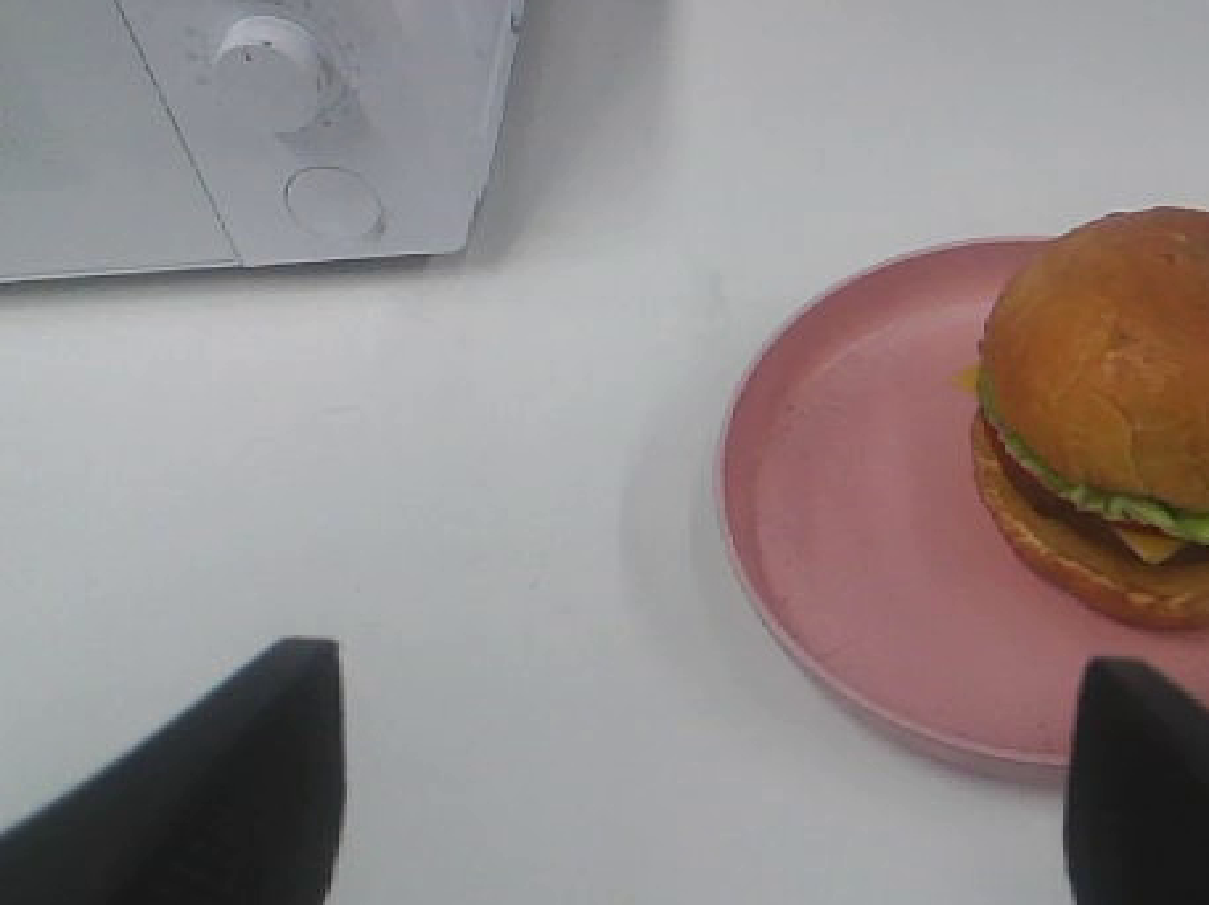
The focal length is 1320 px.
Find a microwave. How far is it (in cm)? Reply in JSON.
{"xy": [181, 35], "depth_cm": 46.2}
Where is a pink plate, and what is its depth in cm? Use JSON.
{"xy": [869, 557], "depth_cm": 42.5}
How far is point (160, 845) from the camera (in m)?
0.080
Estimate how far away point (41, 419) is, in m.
0.512
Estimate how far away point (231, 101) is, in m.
0.462
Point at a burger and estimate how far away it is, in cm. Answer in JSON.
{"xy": [1181, 419], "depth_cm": 34.2}
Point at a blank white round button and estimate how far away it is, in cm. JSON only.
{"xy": [334, 205], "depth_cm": 51.5}
